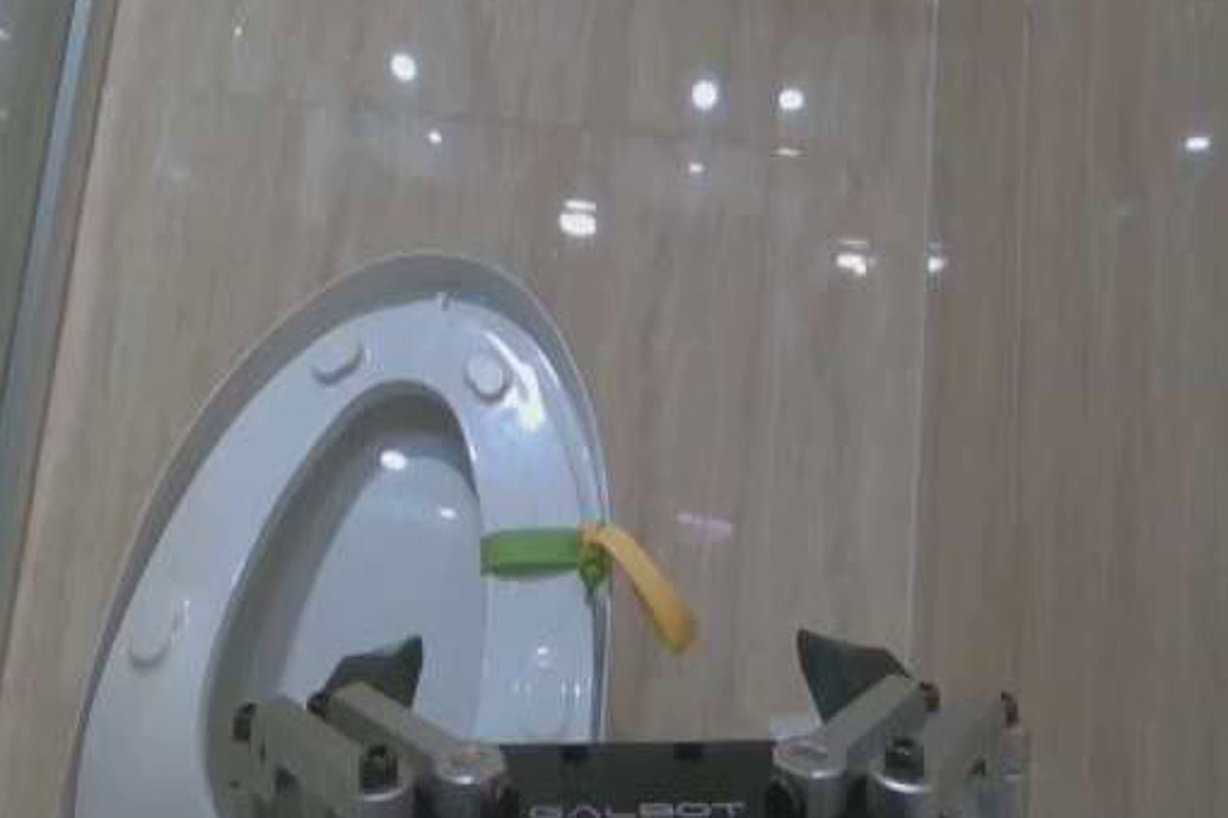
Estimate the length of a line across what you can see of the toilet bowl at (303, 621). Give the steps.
Physical size ≈ 35.8 cm
Edges: (108, 616), (605, 630)
Apparent size = √((605 - 108)² + (630 - 616)²) = 497 px
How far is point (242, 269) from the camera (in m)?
1.020
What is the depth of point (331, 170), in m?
1.034
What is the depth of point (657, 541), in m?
0.889
